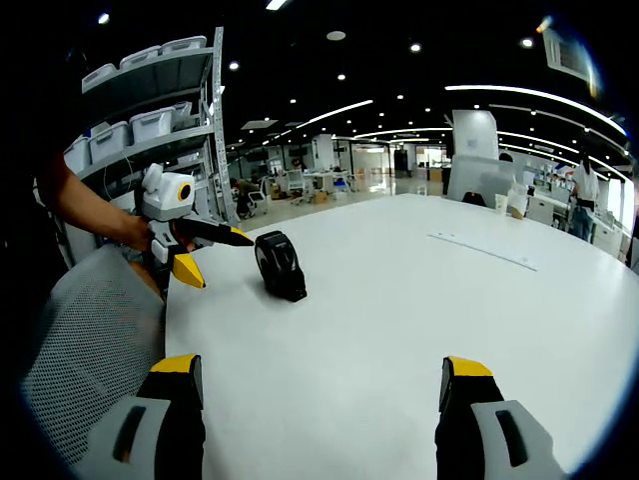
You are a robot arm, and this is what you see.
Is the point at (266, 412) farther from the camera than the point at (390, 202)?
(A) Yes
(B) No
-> B
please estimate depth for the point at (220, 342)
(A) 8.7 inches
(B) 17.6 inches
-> A
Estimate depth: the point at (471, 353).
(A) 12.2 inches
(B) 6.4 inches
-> B
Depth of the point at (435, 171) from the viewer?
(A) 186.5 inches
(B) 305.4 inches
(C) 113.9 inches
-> A
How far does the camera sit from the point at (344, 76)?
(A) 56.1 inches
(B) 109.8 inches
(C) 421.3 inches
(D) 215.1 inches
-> B
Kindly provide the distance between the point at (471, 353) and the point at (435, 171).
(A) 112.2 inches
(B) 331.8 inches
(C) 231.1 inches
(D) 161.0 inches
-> C
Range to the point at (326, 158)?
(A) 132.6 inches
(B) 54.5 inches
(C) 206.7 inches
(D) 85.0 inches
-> C
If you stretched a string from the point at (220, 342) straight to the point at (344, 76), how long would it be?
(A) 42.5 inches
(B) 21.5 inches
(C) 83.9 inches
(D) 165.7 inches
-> D
